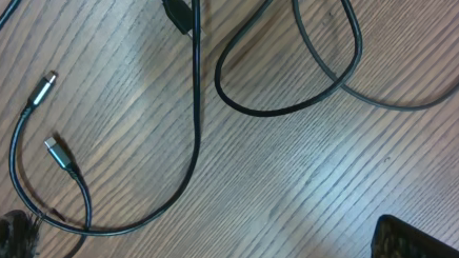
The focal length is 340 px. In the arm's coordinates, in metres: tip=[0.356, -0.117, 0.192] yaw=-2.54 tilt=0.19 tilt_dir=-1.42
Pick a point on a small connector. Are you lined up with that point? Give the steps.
Small connector: pixel (44, 86)
Spot straight below the gripper: (190, 86)
Gap right in the picture: about -0.116 m
Gap up in the picture: about 0.002 m
Picture right, in the arm's axes = (cos(yaw), sin(yaw)) = (cos(-2.54), sin(-2.54)) = (-0.824, -0.566)
Picture up, in the arm's axes = (-sin(yaw), cos(yaw)) = (0.566, -0.824)
Move = gap right * picture right + gap up * picture up = -0.116 * (-0.824, -0.566) + 0.002 * (0.566, -0.824) = (0.097, 0.064) m
Goal = tip + move = (0.356, -0.117) + (0.097, 0.064) = (0.453, -0.053) m
Length of the move = sqrt(0.097^2 + 0.064^2) = 0.116 m
Lined up (within 0.02 m)? 0.116 >= 0.02, so no
